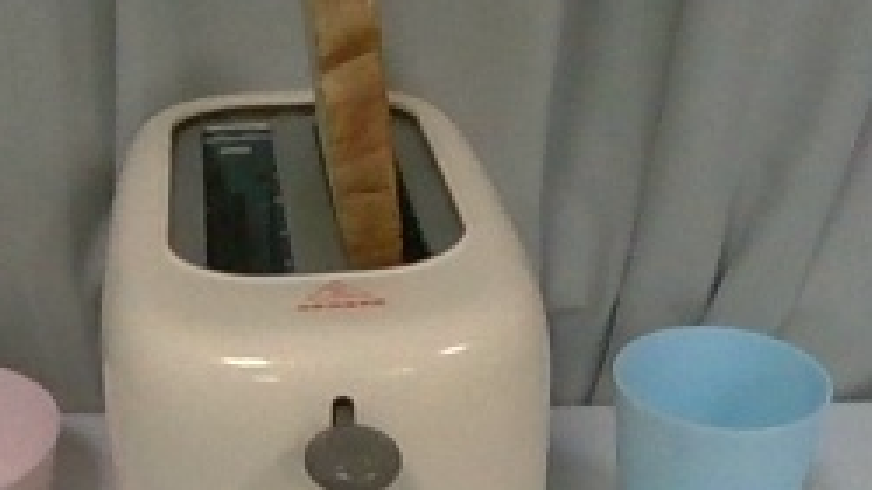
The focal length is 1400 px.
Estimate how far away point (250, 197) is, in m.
0.473
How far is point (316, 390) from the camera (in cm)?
36.1
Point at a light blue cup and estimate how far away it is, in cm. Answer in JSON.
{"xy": [716, 442], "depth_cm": 47.3}
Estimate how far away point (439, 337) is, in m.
0.366
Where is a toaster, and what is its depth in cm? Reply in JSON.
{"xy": [327, 432], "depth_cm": 35.3}
